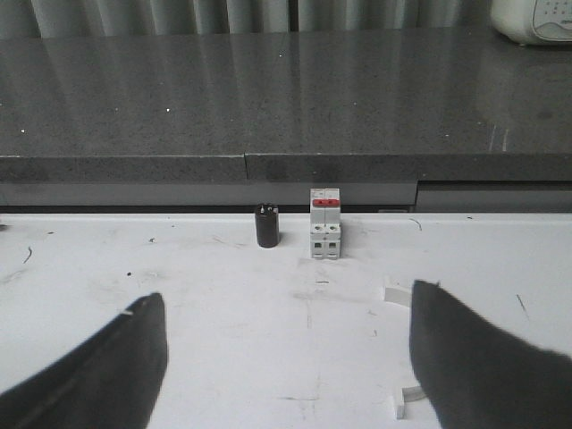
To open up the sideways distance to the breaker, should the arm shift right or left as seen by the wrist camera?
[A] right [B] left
B
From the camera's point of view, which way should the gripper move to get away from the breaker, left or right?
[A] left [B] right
A
